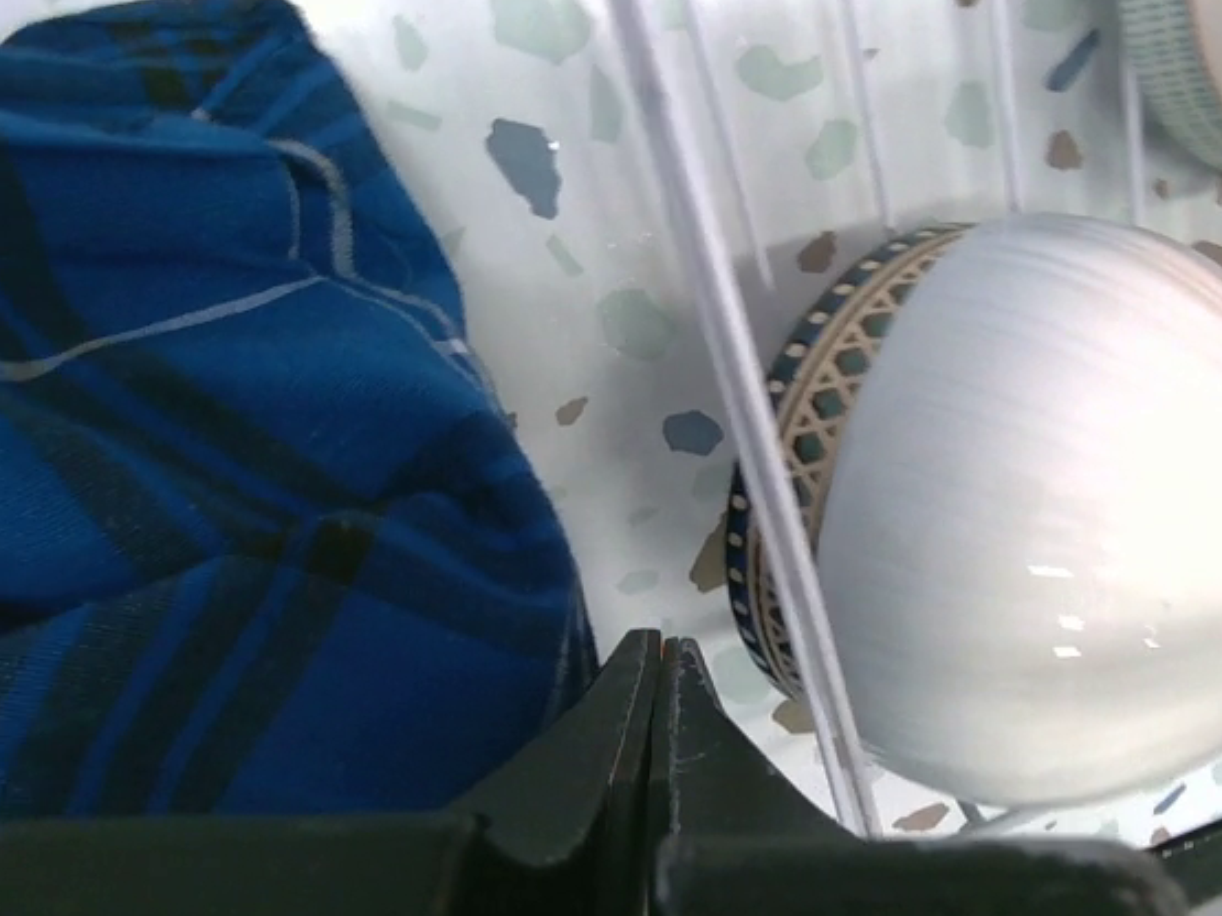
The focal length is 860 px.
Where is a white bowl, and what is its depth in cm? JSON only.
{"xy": [1099, 498], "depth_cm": 12.6}
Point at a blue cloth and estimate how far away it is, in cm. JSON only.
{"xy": [287, 580], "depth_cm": 10.1}
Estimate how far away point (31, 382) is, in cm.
10.0
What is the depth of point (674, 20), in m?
0.177
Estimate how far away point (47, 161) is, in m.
0.107
